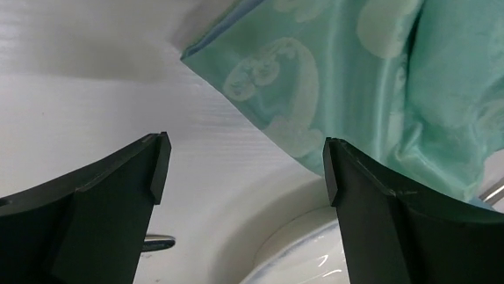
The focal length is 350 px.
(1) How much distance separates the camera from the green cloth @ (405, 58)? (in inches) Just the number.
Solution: 7.7
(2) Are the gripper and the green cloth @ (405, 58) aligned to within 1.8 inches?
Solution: no
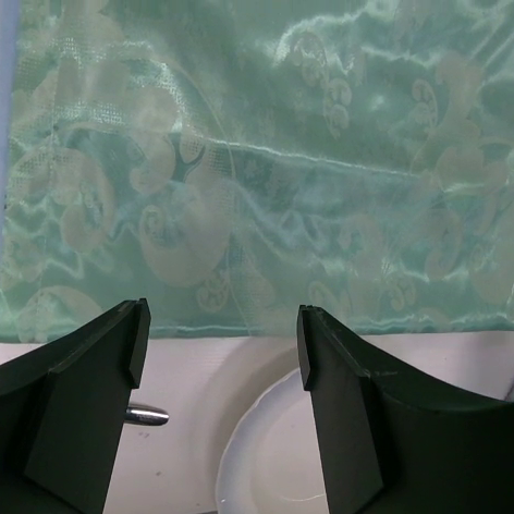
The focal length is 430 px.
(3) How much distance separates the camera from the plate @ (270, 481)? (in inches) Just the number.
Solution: 15.7
